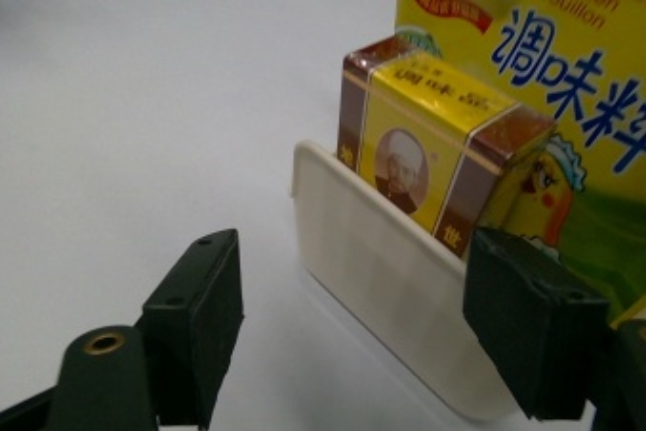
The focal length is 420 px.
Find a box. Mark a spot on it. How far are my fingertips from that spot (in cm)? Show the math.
Where the fingertips would meet: pixel (352, 253), depth ≈ 11.2 cm
Box: pixel (437, 132), depth ≈ 11.4 cm
Ahead = object depth - fingertip depth = 11.4 - 11.2 = 0.2 cm
Right of the fingertips ≈ 2.4 cm
Down from the fingertips ≈ -3.3 cm
Distance = sqrt(ahead^2 + right^2 + down^2) = sqrt(0.2^2 + 2.4^2 + (-3.3)^2) = 4.1 cm
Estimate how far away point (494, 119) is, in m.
0.111
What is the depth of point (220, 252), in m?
0.088
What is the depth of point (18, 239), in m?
0.225
